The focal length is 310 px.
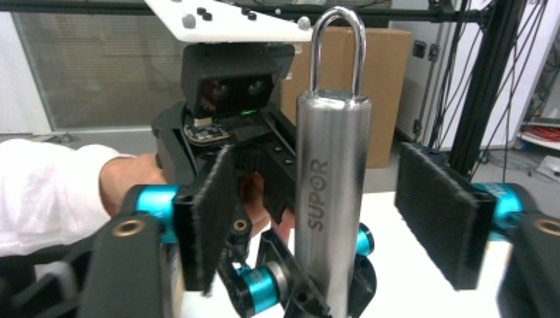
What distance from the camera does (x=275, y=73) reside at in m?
0.160

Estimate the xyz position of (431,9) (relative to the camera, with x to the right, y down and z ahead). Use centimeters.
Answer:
(55.9, -55.1, 111.0)

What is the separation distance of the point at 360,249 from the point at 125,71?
2.688 m

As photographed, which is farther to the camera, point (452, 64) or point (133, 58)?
point (133, 58)

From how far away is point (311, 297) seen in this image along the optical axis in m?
0.100

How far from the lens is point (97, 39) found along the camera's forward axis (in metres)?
2.274

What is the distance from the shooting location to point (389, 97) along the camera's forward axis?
186.2 cm

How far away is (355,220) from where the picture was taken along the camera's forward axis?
9.4cm

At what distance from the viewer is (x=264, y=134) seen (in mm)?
168

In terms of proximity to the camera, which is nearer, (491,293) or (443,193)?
(443,193)

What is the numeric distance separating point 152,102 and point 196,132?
8.570 feet

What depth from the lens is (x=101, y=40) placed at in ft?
7.481

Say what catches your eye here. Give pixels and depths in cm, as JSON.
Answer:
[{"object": "handle", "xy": [332, 190], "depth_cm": 8.8}]

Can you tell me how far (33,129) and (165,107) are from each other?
1052 millimetres

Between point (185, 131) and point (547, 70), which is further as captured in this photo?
point (547, 70)

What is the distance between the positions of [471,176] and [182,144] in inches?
60.94

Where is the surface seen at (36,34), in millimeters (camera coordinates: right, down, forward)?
(-1751, -892, 2212)

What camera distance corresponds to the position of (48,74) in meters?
2.345
